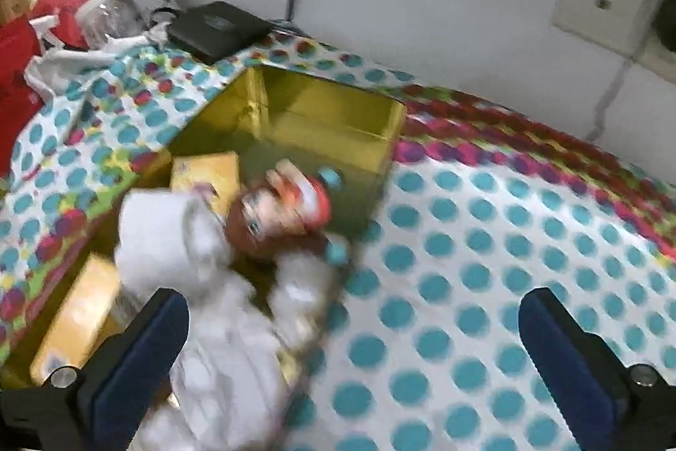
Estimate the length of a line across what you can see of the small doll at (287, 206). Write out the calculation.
Physical span ≈ 4.8 cm
Edges: (285, 252), (290, 162)
Span in pixels = sqrt((290 - 285)^2 + (252 - 162)^2) = 90 px
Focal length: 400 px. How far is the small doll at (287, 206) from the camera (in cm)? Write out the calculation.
Distance from the camera = focal length * physical span / span in pixels = 400 * 4.8 / 90 = 21.3 cm
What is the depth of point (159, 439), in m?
0.146
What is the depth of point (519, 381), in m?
0.220
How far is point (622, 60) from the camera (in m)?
0.328
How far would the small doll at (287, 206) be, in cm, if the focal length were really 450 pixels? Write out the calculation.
Distance from the camera = focal length * physical span / span in pixels = 450 * 4.8 / 90 = 24.0 cm
